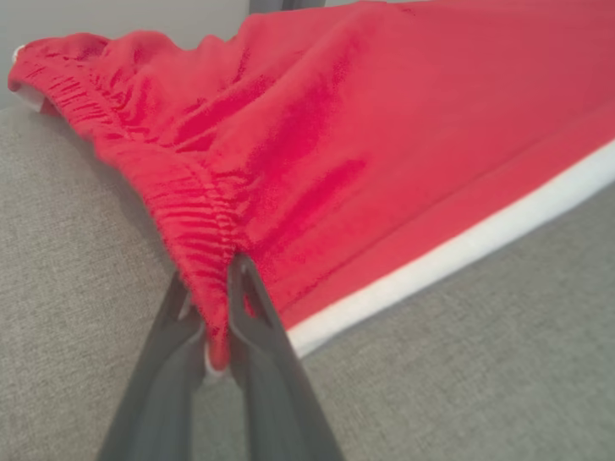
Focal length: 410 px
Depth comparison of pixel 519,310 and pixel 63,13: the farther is pixel 63,13.
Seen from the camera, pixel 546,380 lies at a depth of 156 mm.
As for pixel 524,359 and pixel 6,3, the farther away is pixel 6,3.
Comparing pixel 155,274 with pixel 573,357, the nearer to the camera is pixel 155,274.
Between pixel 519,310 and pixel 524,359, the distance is 18 mm.
